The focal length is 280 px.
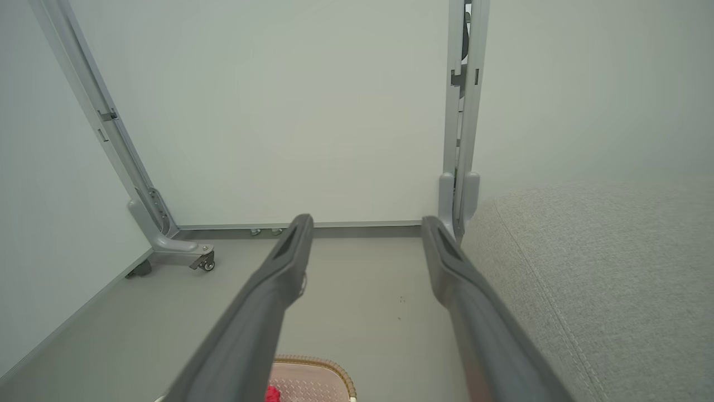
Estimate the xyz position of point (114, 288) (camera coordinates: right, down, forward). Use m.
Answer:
(-0.789, 0.286, 0.866)

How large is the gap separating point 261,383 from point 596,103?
0.86 metres

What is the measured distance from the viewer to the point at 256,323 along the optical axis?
6.8 centimetres

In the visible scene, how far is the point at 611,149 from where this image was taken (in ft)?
2.21

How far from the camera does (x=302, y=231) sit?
0.10 meters

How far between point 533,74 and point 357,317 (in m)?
0.70

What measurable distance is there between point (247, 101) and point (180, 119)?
22.7 cm

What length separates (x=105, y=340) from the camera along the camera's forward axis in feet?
2.27

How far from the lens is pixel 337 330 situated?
25.28 inches

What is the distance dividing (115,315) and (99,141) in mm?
494

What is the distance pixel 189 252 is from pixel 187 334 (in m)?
0.28

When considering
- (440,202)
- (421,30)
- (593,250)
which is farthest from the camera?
(440,202)

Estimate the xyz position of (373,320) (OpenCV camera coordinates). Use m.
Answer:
(0.041, 0.286, 0.654)

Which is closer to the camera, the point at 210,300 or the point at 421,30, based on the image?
the point at 421,30

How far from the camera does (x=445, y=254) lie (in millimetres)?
88

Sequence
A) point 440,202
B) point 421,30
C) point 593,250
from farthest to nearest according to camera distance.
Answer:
point 440,202 → point 421,30 → point 593,250

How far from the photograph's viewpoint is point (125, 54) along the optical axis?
715mm

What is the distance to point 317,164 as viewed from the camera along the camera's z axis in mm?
806

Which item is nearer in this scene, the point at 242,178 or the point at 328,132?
the point at 328,132

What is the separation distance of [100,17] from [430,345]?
1143mm

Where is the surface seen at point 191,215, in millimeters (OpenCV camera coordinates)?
(-586, 55, 965)

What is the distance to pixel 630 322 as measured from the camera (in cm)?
22.2

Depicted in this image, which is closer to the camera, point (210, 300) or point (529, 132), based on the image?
point (529, 132)
